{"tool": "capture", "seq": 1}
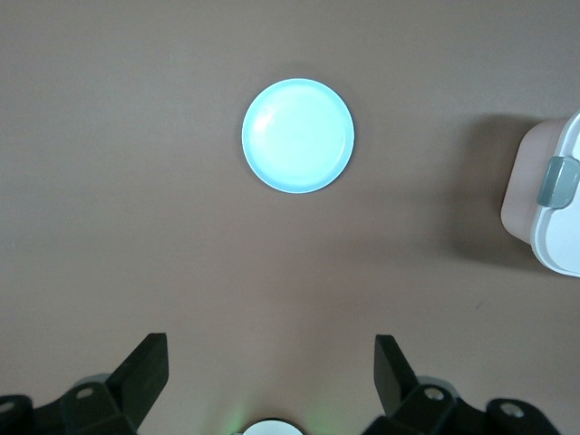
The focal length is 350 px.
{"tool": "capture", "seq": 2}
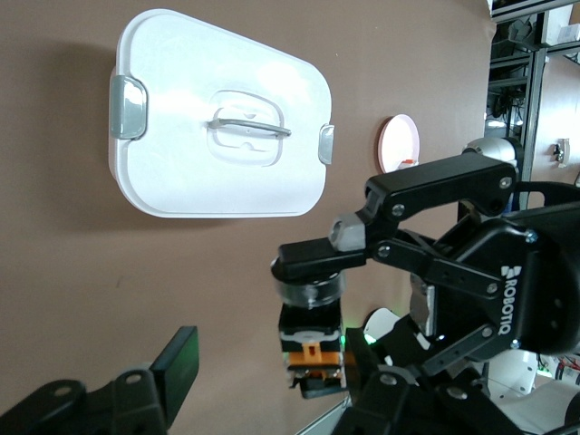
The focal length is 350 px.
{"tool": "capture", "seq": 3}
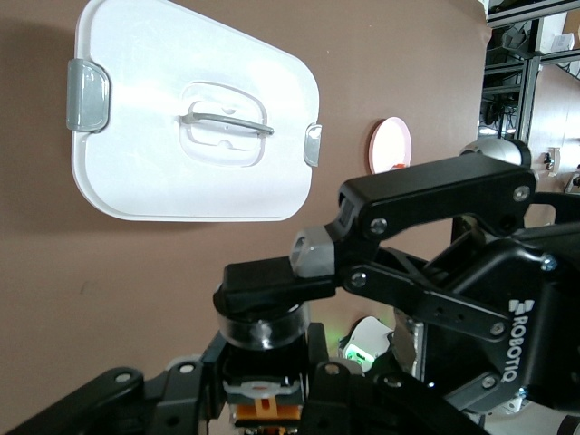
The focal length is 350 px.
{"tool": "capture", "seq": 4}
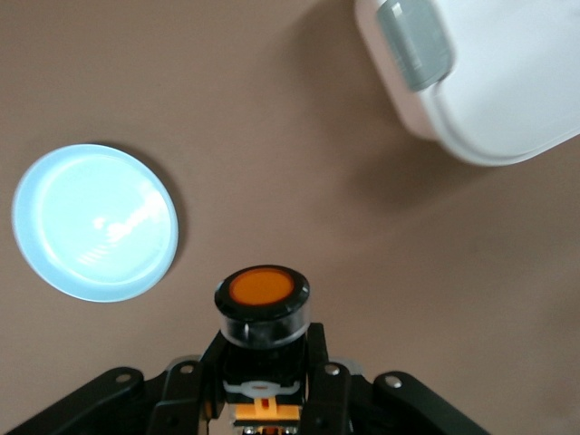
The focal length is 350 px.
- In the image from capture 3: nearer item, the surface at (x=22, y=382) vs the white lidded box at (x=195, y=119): the white lidded box at (x=195, y=119)
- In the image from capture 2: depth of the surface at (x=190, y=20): 40.3cm
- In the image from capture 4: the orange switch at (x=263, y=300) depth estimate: 12.2cm
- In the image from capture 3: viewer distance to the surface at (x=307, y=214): 77.9cm
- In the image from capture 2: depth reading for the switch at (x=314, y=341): 17.2cm
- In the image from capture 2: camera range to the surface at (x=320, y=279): 17.0cm
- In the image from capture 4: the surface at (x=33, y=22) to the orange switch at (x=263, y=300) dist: 43.6cm
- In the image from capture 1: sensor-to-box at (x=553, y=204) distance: 44.8cm
